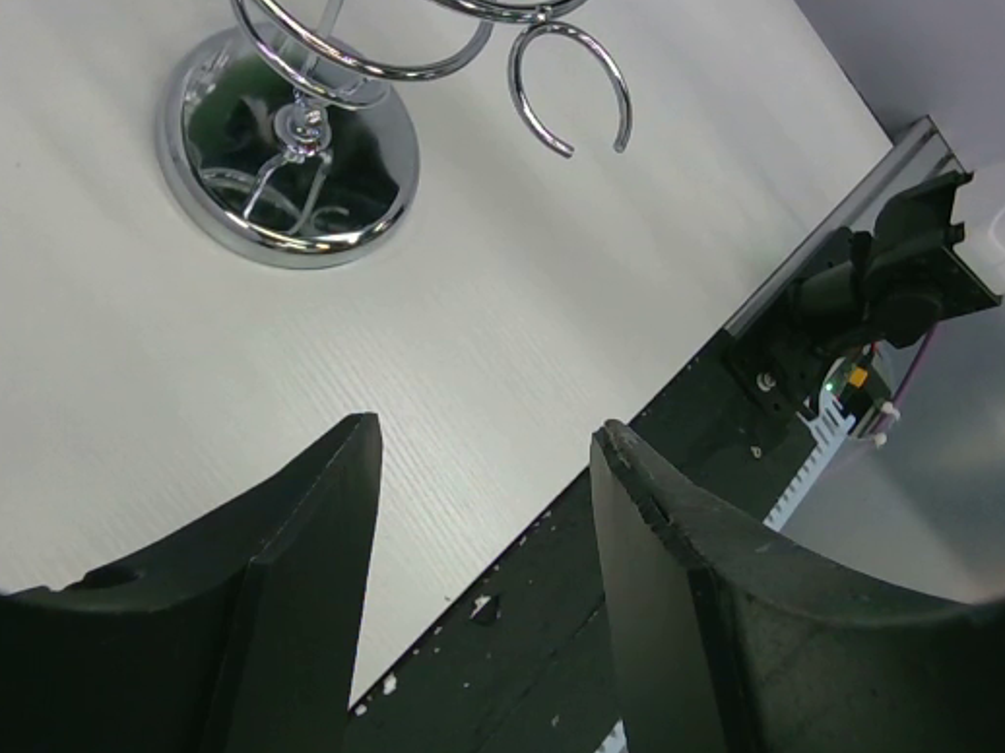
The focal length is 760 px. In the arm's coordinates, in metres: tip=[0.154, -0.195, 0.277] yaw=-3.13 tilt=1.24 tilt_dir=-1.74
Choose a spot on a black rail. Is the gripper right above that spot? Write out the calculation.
Black rail: at (517, 649)
Spot straight below the gripper: (255, 532)
Offset right in the image: about 0.145 m
Offset up in the image: about -0.059 m
Image right, in the arm's axes = (cos(yaw), sin(yaw)) = (cos(-3.13), sin(-3.13)) = (-1.000, -0.012)
Image up, in the arm's axes = (-sin(yaw), cos(yaw)) = (0.012, -1.000)
Move = offset right * image right + offset up * image up = 0.145 * (-1.000, -0.012) + (-0.059) * (0.012, -1.000) = (-0.146, 0.057) m
New position = tip + move = (0.154, -0.195) + (-0.146, 0.057) = (0.008, -0.138) m
Distance to move = sqrt((-0.146)^2 + 0.057^2) = 0.157 m
Lined up (within 0.02 m)? 0.157 >= 0.02, so no
